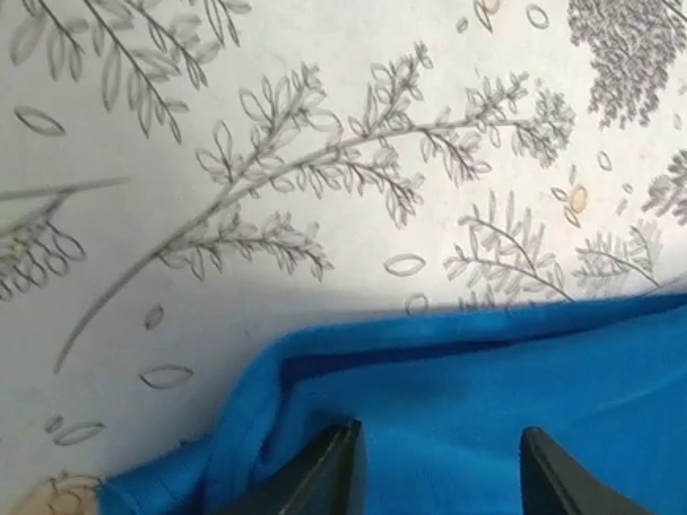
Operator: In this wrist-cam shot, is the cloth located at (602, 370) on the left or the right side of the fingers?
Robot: right
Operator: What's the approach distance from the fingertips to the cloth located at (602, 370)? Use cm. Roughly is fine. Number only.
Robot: 5
